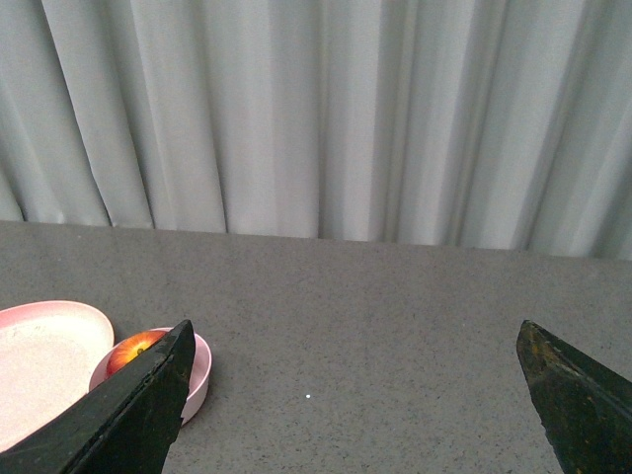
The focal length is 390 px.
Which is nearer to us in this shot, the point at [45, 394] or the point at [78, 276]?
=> the point at [45, 394]
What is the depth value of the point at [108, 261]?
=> around 666 millimetres
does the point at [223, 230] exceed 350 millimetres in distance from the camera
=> yep
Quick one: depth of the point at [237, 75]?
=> around 605 millimetres
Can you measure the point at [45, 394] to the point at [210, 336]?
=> around 187 millimetres
